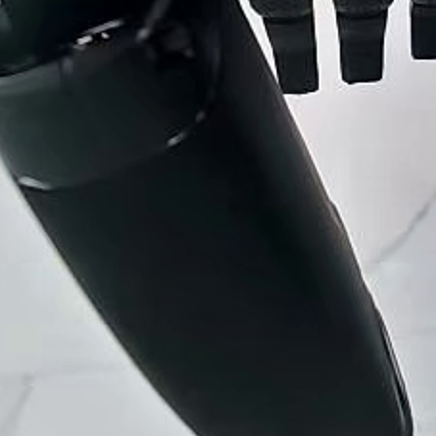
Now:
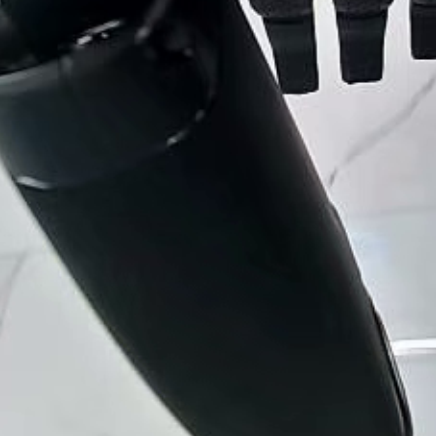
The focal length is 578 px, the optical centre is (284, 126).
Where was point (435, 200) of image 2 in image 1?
[431, 321]
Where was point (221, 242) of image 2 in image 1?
on the gripper
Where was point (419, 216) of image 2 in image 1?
[417, 336]
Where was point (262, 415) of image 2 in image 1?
on the gripper
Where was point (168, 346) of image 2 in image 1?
on the gripper
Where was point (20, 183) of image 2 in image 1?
on the gripper
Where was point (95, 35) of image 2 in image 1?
on the gripper
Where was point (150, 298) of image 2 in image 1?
on the gripper
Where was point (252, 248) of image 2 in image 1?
on the gripper
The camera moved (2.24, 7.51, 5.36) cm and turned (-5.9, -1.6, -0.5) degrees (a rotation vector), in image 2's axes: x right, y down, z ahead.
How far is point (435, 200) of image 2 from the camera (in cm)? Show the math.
In image 1: (431, 321)
Lens distortion: small
With the camera's turn undone = (431, 321) rotated by (5.9, 1.6, 0.5) degrees = (442, 259)
Shift in y = 259 - 200 = 59 px
Pixels from centre = 259 - 126 = 133 px
Depth = (focal length * move down - pixels from centre * move ahead) / shift = (578 * 7.51 - 133 * 5.36) / 59 = (4340.78 - 712.88) / 59 = 3627.9 / 59 = 61.5 cm
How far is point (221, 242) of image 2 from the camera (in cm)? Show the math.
In image 1: it moves with the camera, so can't triangulate
Depth by eye ≈ 6.3 cm
